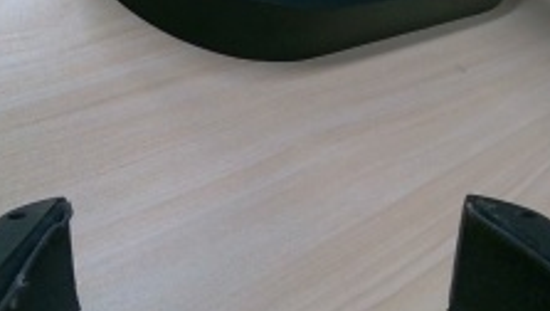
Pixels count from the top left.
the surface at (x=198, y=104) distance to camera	0.205 metres
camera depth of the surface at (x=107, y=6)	0.218 metres
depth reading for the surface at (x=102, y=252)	0.154 metres
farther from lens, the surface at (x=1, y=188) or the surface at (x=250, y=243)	The surface at (x=250, y=243)
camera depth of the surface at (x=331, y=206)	0.201 metres
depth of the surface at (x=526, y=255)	0.082 metres
